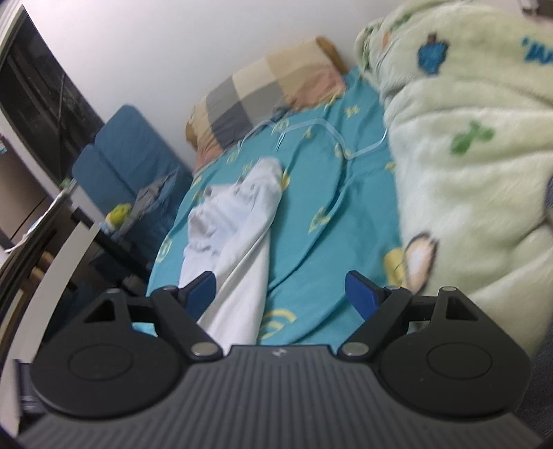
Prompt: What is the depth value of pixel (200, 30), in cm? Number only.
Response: 99.9

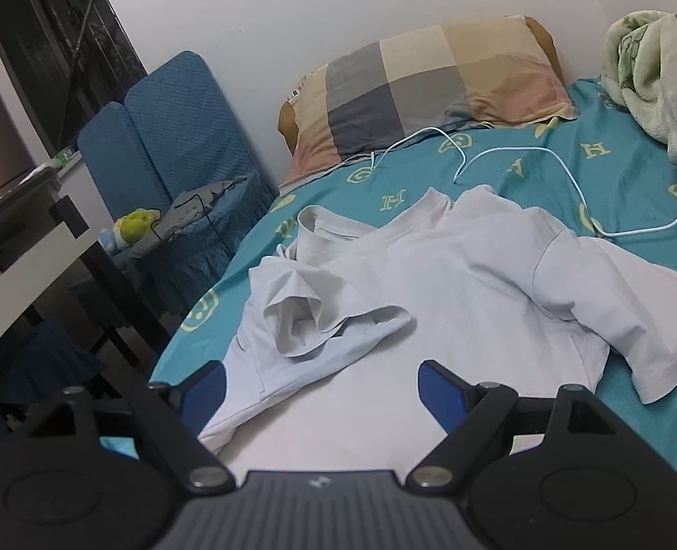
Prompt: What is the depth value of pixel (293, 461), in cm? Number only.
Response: 27.9

